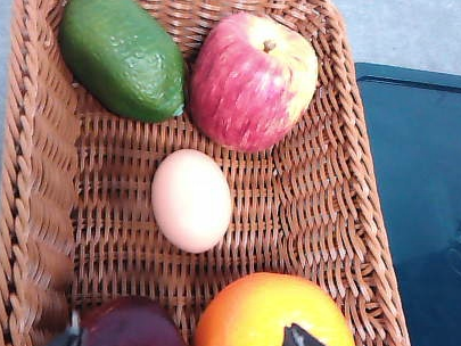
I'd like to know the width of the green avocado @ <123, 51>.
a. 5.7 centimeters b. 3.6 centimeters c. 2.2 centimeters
a. 5.7 centimeters
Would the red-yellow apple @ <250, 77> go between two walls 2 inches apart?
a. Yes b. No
b. No
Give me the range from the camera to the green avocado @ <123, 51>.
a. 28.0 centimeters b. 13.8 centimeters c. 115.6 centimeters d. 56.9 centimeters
a. 28.0 centimeters
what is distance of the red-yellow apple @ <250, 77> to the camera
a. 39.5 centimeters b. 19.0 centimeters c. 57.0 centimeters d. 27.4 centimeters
d. 27.4 centimeters
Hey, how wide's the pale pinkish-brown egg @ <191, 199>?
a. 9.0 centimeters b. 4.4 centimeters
b. 4.4 centimeters
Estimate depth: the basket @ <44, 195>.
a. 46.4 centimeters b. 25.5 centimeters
b. 25.5 centimeters
